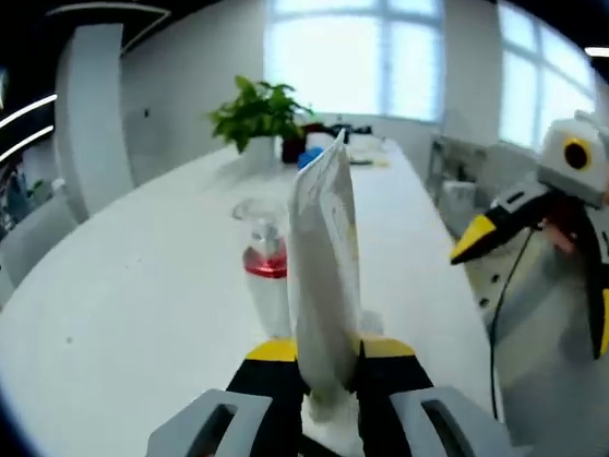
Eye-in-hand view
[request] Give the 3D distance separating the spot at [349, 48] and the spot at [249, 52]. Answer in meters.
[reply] It's about 0.959 meters.
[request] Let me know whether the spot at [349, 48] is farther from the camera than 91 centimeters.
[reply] Yes.
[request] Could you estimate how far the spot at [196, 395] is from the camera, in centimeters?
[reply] Around 17.5 centimeters.
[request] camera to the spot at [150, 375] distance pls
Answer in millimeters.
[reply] Somewhere near 185 millimeters.
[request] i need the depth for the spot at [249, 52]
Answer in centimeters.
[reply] Its depth is about 174.7 centimeters.
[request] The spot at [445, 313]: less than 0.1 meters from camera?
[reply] No.
